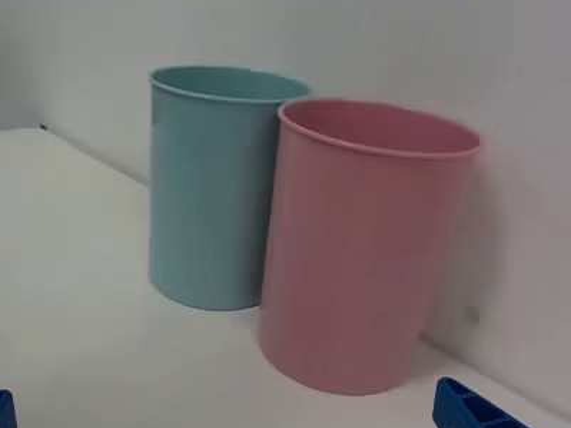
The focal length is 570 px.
What is the true length of the pink bin at (362, 224), not its size in pixels in centimeters?
It's about 26.5 cm long.
Can you see whether the pink bin at (362, 224) or the light blue bin at (212, 146) is farther from the camera?
The light blue bin lies farther out.
Would you mind estimating how wide the pink bin at (362, 224) is in centimeters?
roughly 14.3 cm
